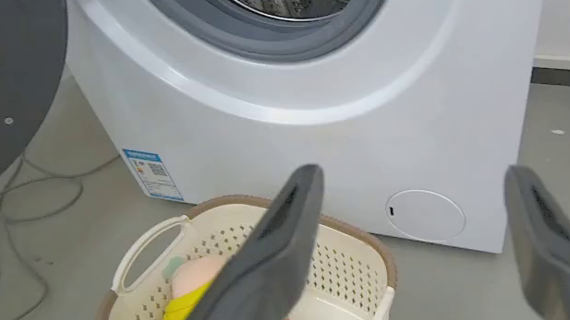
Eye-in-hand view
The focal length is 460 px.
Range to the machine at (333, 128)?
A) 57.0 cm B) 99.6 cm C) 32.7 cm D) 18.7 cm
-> A
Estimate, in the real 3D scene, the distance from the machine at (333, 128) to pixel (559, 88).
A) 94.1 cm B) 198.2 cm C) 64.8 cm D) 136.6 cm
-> C
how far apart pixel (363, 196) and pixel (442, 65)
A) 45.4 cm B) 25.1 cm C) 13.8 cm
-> B
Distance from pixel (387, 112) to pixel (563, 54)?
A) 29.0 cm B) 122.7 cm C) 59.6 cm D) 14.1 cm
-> C
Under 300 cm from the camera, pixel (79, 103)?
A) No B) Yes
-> B
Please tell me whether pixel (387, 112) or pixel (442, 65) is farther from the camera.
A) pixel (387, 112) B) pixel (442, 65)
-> A
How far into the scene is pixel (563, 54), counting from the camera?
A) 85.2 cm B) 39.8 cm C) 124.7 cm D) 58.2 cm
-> A
